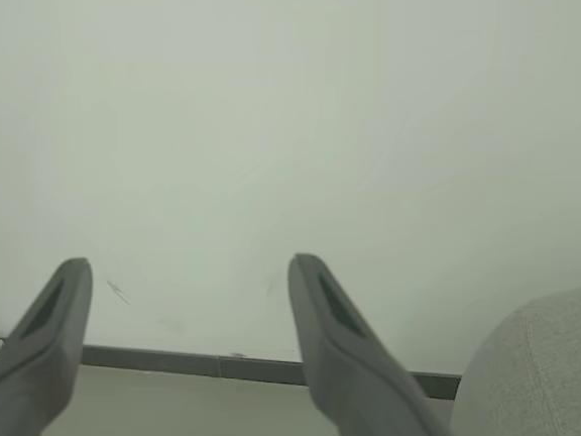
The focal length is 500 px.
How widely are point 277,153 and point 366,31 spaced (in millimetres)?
162

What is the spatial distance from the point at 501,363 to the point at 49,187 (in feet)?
1.98

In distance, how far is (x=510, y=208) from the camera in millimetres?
635

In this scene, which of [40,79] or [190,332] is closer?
[40,79]

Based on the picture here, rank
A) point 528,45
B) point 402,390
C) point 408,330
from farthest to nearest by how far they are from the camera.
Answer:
point 408,330 > point 528,45 > point 402,390

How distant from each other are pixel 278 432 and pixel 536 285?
381 mm

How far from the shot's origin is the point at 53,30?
0.60m

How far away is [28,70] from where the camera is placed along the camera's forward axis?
2.042ft

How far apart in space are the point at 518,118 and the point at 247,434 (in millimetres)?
523

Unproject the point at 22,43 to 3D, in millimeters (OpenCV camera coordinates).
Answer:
(-343, -231, 608)

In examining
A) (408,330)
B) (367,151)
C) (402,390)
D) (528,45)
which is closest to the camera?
(402,390)

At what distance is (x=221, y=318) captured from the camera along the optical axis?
0.77 metres

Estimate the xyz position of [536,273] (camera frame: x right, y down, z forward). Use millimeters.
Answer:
(279, 66, 668)

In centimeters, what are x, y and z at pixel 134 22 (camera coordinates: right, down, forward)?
(-18.1, -23.1, 58.2)

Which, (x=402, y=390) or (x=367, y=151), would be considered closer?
(x=402, y=390)

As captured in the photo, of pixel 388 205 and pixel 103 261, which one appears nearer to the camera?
pixel 388 205

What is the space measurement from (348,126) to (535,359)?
1.039ft

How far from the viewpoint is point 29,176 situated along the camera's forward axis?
69.7 centimetres

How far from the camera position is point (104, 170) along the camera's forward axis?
676 millimetres

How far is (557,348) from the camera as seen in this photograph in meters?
0.39

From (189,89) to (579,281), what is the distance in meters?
0.50

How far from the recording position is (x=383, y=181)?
637 mm

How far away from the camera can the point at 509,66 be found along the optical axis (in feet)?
1.84
